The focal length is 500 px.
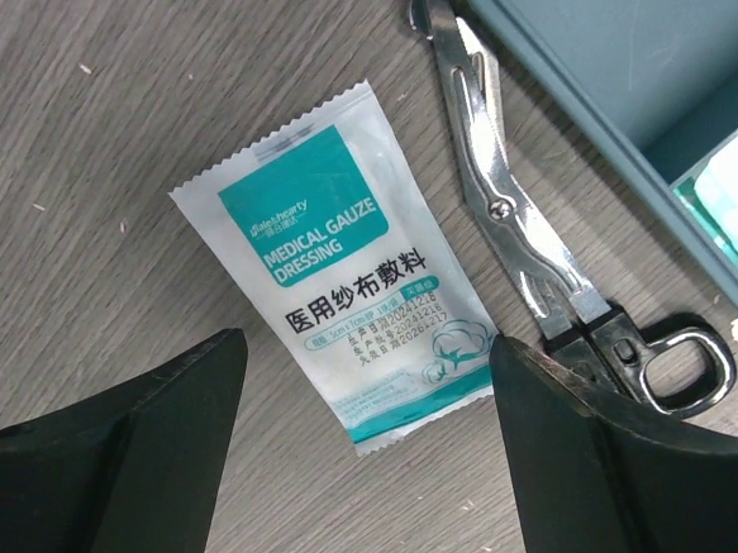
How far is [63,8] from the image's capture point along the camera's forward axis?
0.409ft

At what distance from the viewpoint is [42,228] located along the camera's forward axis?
0.147 metres

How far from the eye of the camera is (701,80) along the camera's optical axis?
11.9 cm

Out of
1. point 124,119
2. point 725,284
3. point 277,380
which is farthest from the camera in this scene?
point 277,380

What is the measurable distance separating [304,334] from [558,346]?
76mm

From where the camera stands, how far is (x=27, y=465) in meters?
0.056

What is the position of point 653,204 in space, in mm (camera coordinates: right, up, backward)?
(61, 15, -106)

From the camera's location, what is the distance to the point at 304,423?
0.166 m

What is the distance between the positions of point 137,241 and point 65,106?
1.56 inches

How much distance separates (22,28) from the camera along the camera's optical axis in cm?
12.7

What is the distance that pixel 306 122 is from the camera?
13.0 centimetres

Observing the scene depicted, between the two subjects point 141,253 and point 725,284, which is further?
point 141,253

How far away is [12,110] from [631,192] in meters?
0.168

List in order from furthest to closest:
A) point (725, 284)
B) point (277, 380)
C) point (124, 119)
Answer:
point (277, 380) > point (124, 119) > point (725, 284)

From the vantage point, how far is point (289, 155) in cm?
13.3

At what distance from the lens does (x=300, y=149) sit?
0.132 meters

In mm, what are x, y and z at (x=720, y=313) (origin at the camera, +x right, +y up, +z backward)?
(102, -11, -142)

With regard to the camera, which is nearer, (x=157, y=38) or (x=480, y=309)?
(x=157, y=38)

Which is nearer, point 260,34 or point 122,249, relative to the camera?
point 260,34

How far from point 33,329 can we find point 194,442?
9.0cm

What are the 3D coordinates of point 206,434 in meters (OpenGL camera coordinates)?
(-0.038, -0.037, -0.116)

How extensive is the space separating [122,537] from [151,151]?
9.8 cm

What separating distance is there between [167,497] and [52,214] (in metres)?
0.096
